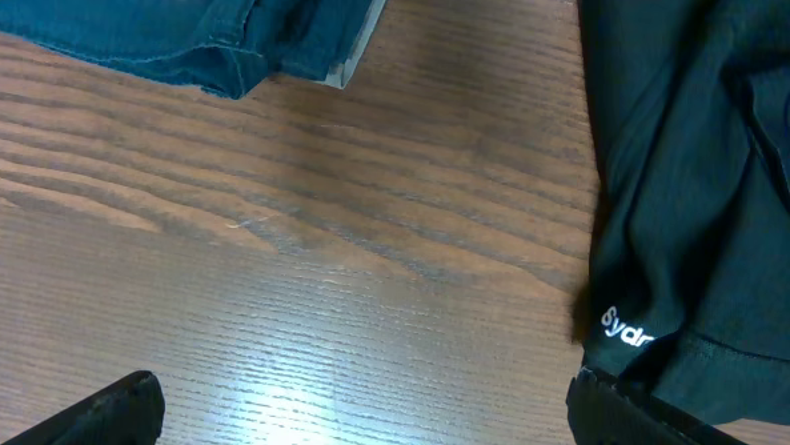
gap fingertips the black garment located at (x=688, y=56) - 23.0 cm
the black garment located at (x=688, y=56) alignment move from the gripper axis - 15.7 cm right, 6.0 cm up
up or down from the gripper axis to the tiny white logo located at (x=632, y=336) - down
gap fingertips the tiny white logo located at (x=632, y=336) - 15.6 cm
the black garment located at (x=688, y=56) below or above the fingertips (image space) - above
